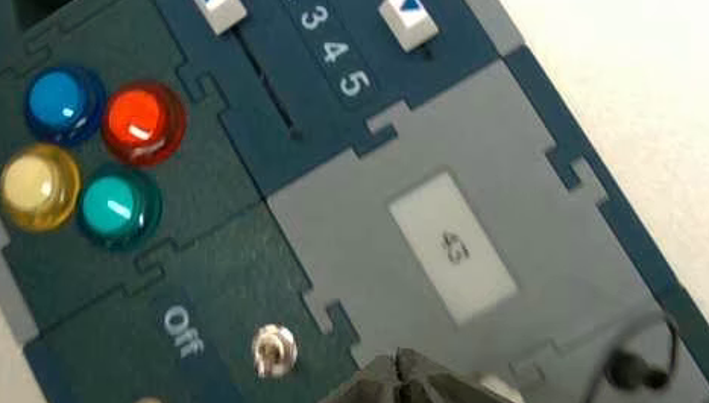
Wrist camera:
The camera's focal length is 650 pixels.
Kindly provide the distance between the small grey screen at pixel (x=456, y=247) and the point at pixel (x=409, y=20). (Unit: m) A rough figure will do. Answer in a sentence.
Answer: The point at pixel (x=409, y=20) lies at a distance from the small grey screen at pixel (x=456, y=247) of about 0.08 m.
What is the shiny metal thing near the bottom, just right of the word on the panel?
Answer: It looks like a small metal toggle switch.
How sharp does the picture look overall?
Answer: It is a little soft and grainy, though the main parts are still easy to make out.
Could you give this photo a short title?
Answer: Control panel with colourful buttons
